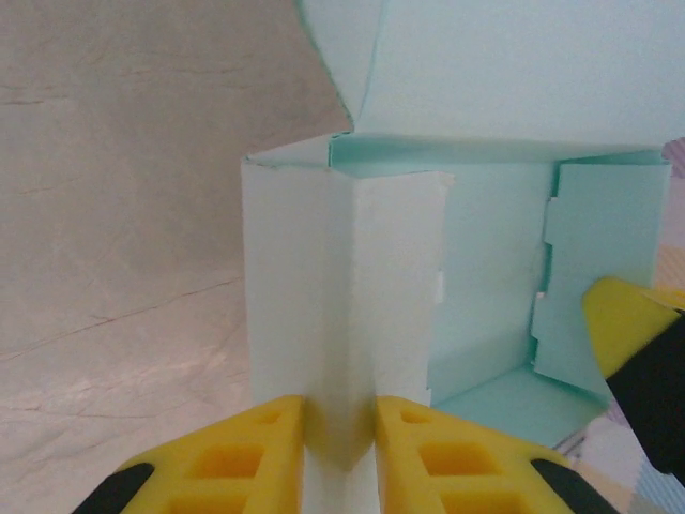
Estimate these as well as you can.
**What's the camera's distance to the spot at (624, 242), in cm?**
That's 16.8 cm.

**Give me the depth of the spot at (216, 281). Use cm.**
Close to 18.7 cm.

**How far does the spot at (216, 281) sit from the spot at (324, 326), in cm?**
Around 11.6 cm.

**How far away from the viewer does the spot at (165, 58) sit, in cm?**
Roughly 15.2 cm.

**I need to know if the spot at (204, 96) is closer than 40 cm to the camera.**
yes

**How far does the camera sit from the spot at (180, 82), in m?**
Depth: 0.157 m.

